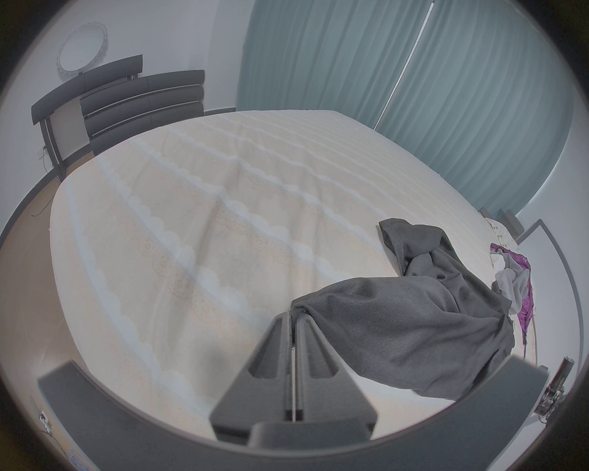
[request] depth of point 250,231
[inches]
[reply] 6.2 in.
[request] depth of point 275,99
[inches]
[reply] 54.5 in.
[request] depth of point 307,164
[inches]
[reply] 10.8 in.
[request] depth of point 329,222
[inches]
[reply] 7.7 in.
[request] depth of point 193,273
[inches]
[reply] 4.5 in.
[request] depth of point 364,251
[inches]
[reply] 7.2 in.
